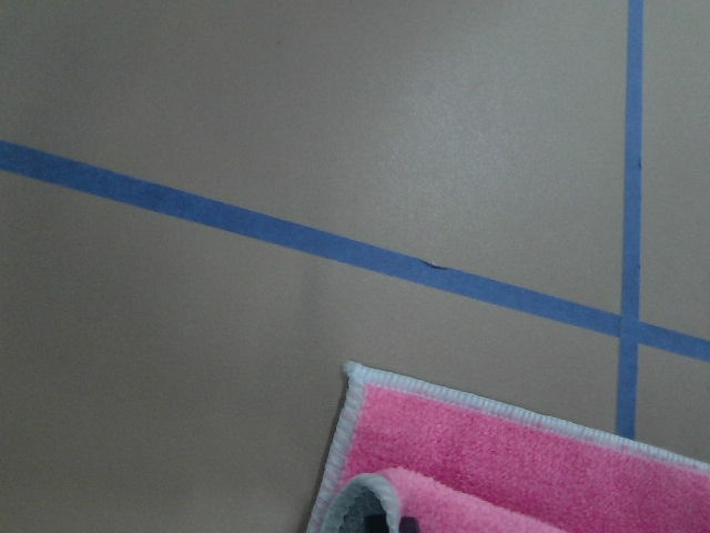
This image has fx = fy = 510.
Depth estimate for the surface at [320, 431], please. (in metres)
I'd estimate 0.182 m.
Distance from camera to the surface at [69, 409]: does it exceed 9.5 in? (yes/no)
No
